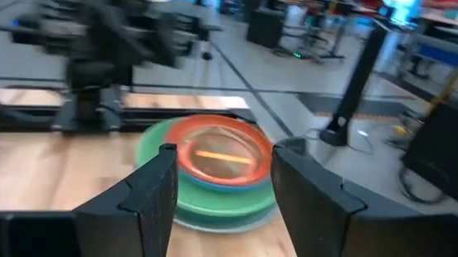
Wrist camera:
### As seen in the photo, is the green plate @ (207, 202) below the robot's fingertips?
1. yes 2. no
1

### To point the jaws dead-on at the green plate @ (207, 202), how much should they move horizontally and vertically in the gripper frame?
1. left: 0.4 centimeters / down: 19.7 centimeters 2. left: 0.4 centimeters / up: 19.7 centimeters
1

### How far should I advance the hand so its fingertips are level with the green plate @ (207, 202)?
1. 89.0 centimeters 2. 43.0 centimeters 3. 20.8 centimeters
3

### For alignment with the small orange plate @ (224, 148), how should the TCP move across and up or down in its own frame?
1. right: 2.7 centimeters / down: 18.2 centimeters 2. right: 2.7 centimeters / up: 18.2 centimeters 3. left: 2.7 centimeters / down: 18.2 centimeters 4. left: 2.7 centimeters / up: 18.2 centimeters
1

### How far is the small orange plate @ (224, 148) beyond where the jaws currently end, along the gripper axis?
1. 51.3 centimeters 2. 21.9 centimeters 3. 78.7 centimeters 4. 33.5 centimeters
4

